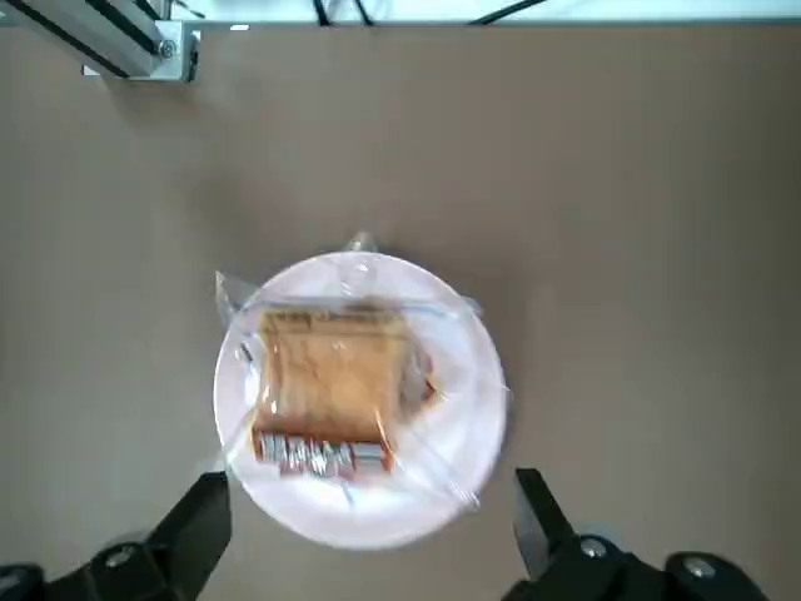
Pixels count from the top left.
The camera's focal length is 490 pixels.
how far till the fingertips are even with the white plate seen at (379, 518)
[metres] Digits only. 0.143
What is the up/down distance the TCP must travel in the tool frame to align with the white plate, in metres? Digits only. Positive means up. -0.101
